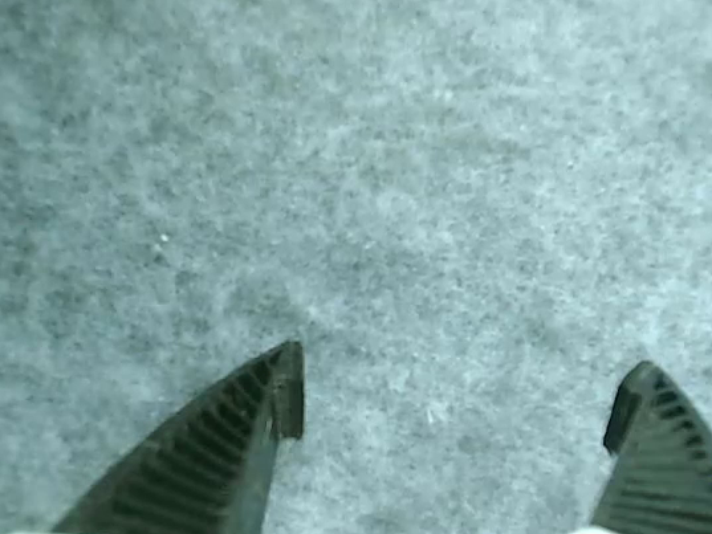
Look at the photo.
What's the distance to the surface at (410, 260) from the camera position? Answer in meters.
0.130 m.
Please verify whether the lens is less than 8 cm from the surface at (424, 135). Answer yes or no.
No.
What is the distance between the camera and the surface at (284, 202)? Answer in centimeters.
12.7 cm.
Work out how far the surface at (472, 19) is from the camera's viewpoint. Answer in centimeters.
12.9 cm.
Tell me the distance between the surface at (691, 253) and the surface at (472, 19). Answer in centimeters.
7.2 cm.
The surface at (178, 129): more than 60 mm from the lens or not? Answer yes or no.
Yes.
